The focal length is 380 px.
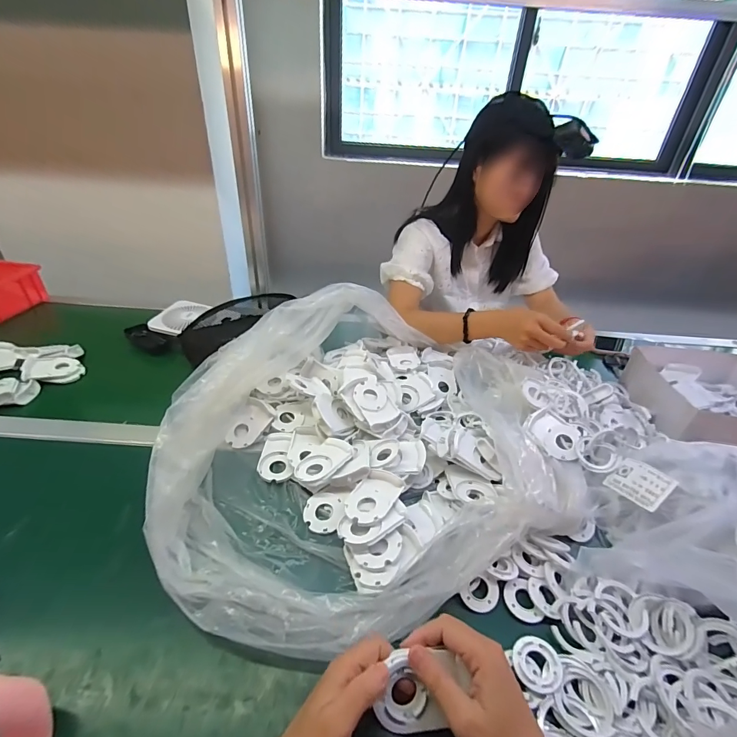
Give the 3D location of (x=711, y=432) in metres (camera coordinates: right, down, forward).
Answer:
(0.534, 0.100, 0.585)

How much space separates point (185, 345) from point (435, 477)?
568 millimetres

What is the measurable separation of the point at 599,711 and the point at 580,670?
3.0 cm

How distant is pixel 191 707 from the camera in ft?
1.068

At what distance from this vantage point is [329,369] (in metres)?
0.662

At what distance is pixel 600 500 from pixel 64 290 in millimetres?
1939

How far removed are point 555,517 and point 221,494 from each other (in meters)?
0.424

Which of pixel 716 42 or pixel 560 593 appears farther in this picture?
pixel 716 42

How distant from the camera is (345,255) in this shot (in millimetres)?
1809

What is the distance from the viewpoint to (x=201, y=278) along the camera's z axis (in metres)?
2.209

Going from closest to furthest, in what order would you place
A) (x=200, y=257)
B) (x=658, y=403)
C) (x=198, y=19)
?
1. (x=658, y=403)
2. (x=198, y=19)
3. (x=200, y=257)

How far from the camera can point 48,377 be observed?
2.241 ft

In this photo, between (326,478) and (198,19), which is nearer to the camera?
(326,478)

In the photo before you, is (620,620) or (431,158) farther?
(431,158)

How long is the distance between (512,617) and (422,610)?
105mm

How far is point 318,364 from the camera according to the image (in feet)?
2.220

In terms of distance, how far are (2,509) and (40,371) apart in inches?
12.44

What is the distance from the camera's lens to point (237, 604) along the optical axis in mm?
376

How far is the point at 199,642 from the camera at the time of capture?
1.200 feet

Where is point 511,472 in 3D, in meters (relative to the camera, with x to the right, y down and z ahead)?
(0.173, 0.125, 0.453)

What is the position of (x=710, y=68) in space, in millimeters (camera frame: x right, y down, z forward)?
(1169, -1026, 1286)

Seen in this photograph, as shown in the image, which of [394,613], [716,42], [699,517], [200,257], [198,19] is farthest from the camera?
[200,257]

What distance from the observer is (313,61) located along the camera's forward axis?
4.232 ft
